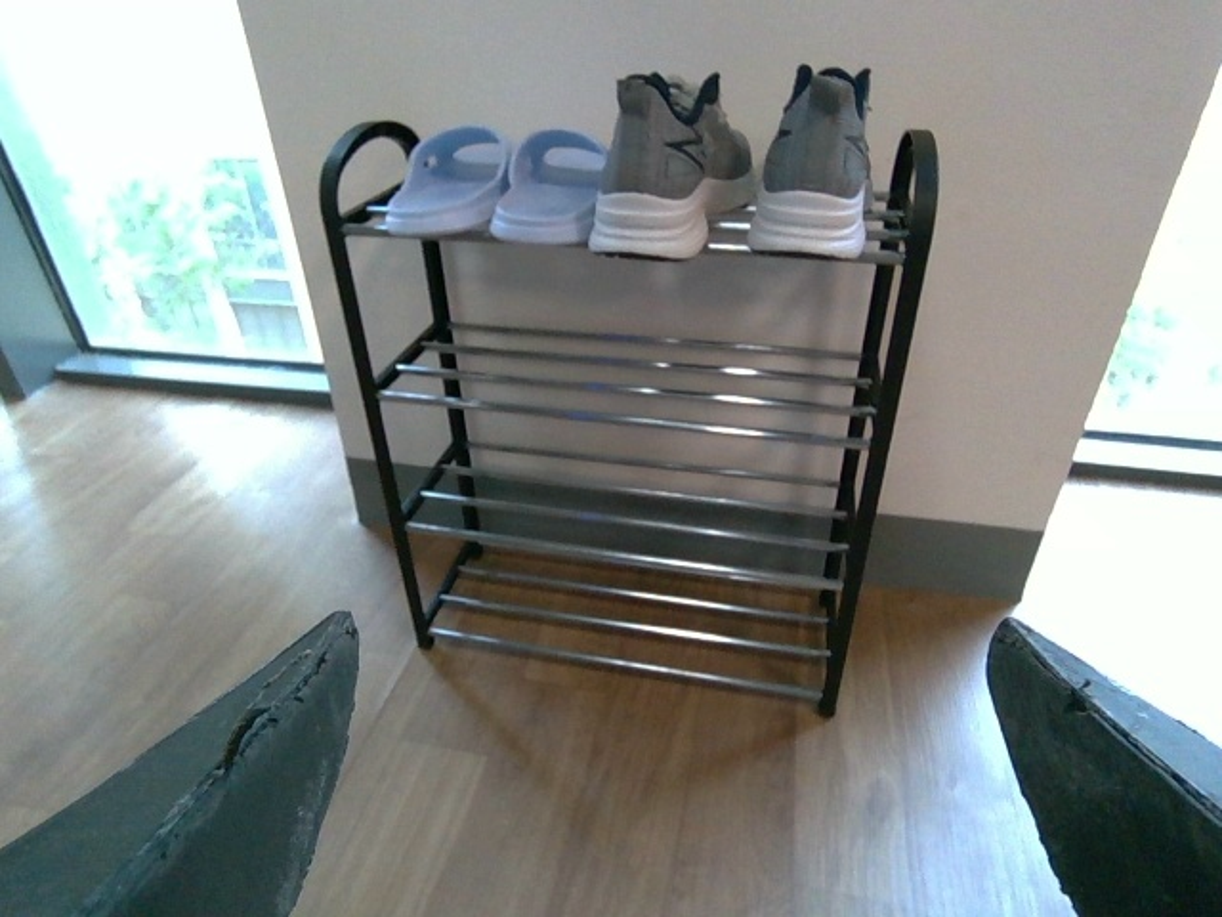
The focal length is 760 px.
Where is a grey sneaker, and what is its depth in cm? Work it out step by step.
Location: (812, 201)
Endpoints: (806, 250), (821, 71)
Size in pixels = √((821 − 806)² + (250 − 71)²) = 180 px
Actual size ≈ 12.0 cm
Distance = focal length × actual size ÷ size in pixels = 760 × 12.0 ÷ 180 = 50.7 cm
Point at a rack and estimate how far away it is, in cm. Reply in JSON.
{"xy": [613, 581], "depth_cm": 105.5}
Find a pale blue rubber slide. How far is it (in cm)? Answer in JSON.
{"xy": [545, 209], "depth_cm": 62.2}
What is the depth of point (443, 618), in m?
0.997
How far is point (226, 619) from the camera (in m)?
1.049
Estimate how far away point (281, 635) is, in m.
1.020
